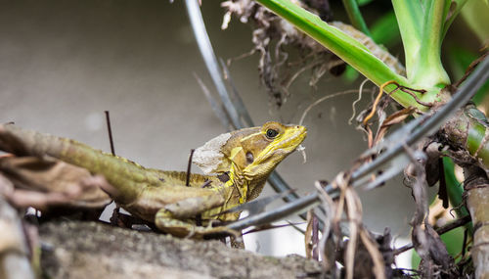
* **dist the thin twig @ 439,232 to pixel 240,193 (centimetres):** 9.4
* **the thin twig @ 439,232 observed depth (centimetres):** 31.2
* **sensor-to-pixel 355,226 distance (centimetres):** 24.5
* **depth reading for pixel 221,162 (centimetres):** 34.5
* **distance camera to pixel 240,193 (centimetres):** 33.7
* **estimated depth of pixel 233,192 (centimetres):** 33.5
